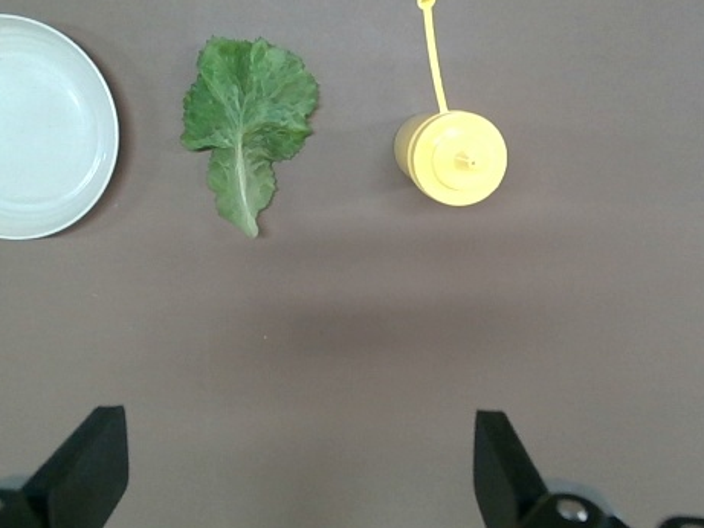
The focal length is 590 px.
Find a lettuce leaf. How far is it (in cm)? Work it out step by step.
Position in the image: (252, 99)
Edges: (208, 183), (279, 47)
Size in pixels = sqrt((279 - 208)^2 + (183 - 47)^2) = 153 px
Physical size ≈ 13.8 cm
Distance from the camera = focal length * physical size / size in pixels = 590 * 13.8 / 153 = 53.2 cm
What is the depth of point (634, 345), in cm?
57.5
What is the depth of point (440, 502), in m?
0.602
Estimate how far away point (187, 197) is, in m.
0.555
